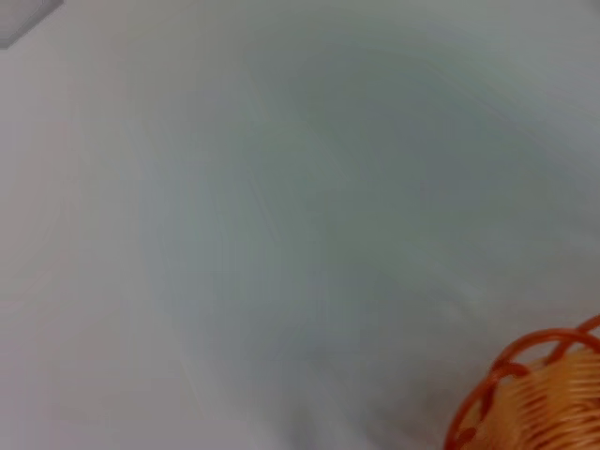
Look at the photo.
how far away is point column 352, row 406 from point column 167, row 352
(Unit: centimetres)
7.3cm
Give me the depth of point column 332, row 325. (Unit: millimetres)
222mm
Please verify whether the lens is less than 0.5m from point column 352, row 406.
yes
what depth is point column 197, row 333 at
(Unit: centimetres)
22.4cm
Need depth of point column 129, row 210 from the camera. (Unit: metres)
0.244m
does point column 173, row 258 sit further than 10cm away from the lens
yes
